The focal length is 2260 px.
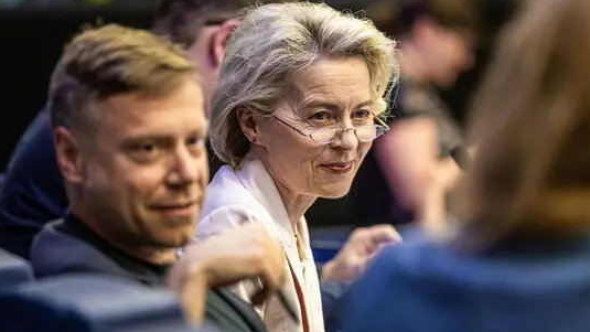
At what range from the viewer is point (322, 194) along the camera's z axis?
3389 millimetres

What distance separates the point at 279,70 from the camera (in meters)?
3.36

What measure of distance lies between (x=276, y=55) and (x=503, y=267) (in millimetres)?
1482

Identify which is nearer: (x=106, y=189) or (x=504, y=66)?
(x=504, y=66)

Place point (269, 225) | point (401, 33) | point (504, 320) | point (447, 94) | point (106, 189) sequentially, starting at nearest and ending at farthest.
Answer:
1. point (504, 320)
2. point (106, 189)
3. point (269, 225)
4. point (401, 33)
5. point (447, 94)

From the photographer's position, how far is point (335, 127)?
343cm

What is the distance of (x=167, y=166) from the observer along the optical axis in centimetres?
260

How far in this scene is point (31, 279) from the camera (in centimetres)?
255

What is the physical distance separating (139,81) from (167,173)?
0.37 ft

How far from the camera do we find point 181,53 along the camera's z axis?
269 cm

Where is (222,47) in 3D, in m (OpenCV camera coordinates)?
(-0.14, -0.22, 4.29)

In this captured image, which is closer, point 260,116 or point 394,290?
point 394,290

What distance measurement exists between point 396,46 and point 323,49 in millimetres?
263

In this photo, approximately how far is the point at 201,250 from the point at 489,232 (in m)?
0.54

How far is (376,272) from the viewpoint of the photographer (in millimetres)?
2008

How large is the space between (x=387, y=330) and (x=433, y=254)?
0.08 metres

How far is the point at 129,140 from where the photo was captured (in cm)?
257

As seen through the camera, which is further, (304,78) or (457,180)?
(304,78)

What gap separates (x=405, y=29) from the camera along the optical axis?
7.68 m

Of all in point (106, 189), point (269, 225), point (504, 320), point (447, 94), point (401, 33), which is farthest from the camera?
point (447, 94)

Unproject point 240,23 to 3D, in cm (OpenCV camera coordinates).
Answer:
(-8, -22, 349)

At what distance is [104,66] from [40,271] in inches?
9.5

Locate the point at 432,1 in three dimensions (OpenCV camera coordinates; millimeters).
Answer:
(472, -563, 7744)
